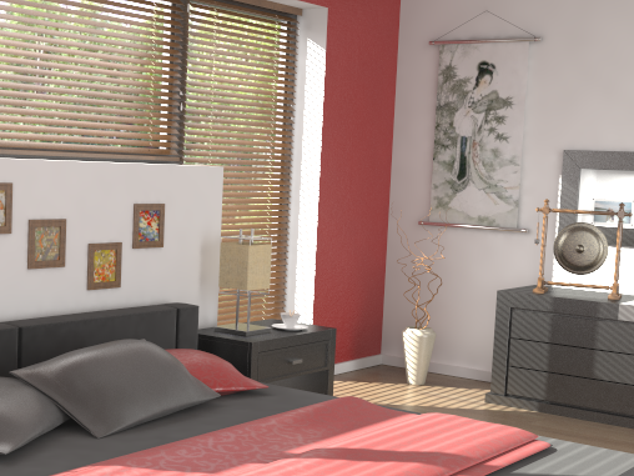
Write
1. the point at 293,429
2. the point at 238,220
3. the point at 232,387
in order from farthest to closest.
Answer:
the point at 238,220
the point at 232,387
the point at 293,429

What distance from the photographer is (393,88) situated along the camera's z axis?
6.90m

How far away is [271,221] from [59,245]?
1887 millimetres

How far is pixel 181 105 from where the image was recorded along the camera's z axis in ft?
18.2

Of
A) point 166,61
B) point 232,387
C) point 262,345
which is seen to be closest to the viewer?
point 232,387

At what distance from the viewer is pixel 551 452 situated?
372 cm

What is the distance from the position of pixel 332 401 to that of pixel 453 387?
7.83 ft

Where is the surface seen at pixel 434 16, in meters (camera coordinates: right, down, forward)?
(0.70, -1.32, 6.76)

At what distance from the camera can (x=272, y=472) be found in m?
3.09

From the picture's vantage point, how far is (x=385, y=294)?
23.0ft

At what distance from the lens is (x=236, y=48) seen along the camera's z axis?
5.86m

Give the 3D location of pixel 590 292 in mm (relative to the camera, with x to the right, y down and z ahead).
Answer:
(1468, 298, 6084)

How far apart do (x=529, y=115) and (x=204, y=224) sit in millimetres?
2181

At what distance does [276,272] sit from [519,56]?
1853 millimetres

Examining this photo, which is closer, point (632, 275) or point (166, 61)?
point (166, 61)

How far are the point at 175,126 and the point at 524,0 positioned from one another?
7.33 ft

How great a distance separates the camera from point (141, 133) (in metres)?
5.38

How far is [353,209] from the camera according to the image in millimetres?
6619

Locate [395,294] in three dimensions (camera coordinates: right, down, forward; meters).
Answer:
(0.48, 0.35, 6.96)

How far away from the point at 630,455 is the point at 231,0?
10.6 feet

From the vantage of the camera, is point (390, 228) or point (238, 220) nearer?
point (238, 220)

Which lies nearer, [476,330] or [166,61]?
[166,61]

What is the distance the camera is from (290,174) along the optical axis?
6.40 meters
